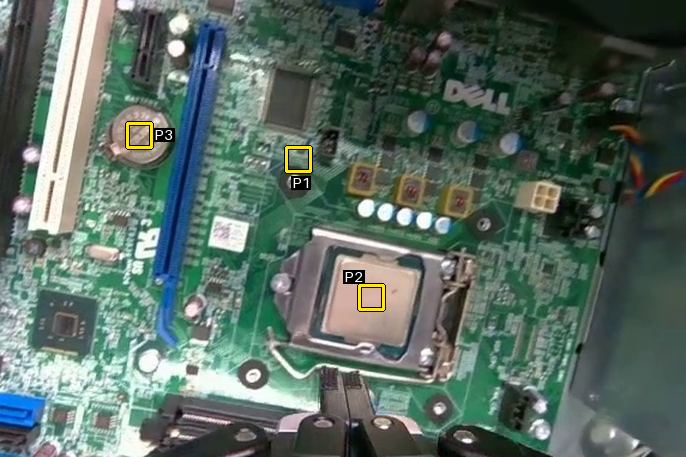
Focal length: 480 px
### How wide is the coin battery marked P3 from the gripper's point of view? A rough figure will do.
1 inch

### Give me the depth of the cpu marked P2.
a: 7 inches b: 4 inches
a

